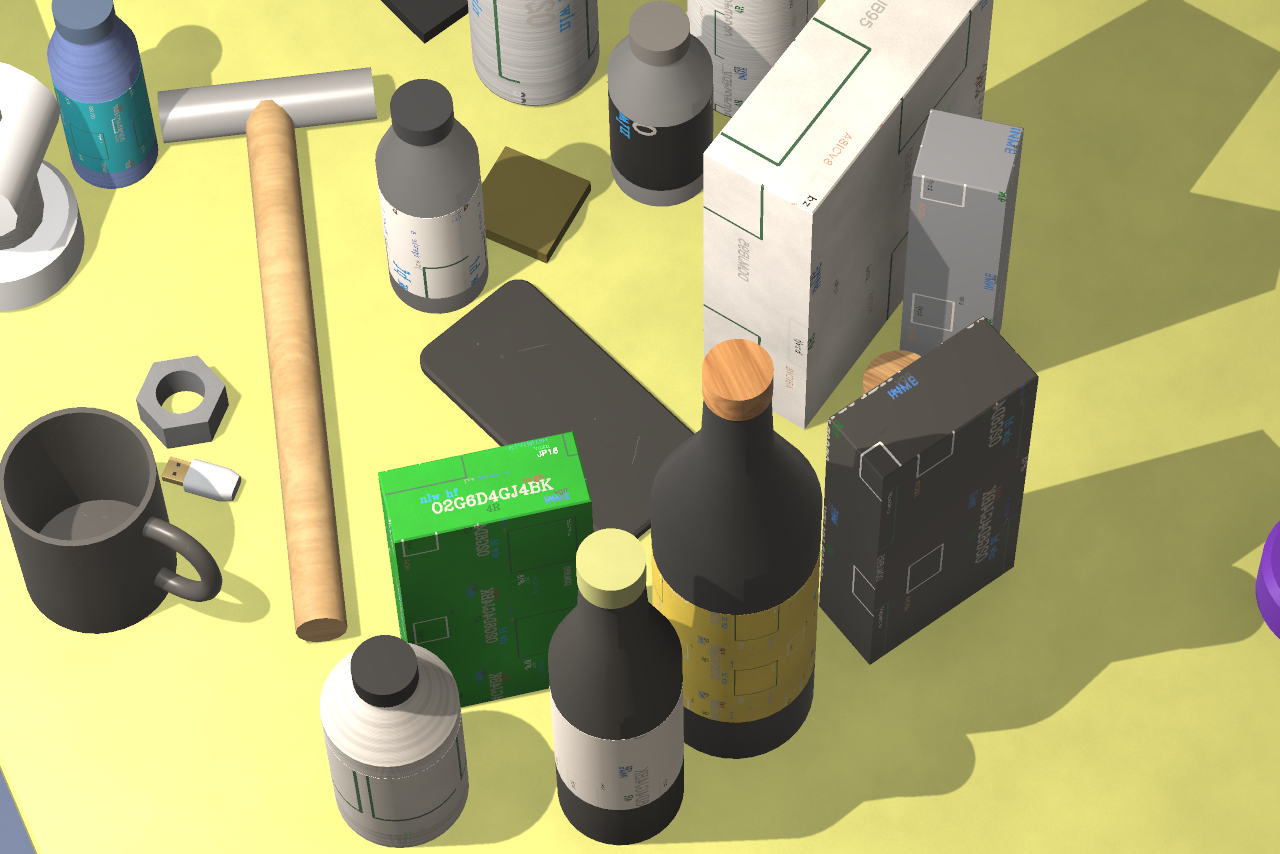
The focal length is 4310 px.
What depth does the camera see the box at x=925, y=489 at? Tell me briefly. That's 1.95 m.
depth from camera for the mug at x=95, y=523
Tell me briefly. Around 2.11 m.
Distance of the bottle at x=660, y=107 from the lens? Tell me briefly. The bottle at x=660, y=107 sits about 2.12 m away.
I need to know: is the point at x=654, y=149 over 3 m from the camera? Answer yes or no. no
Range to the point at x=653, y=557? Tell me briefly. About 1.93 m.
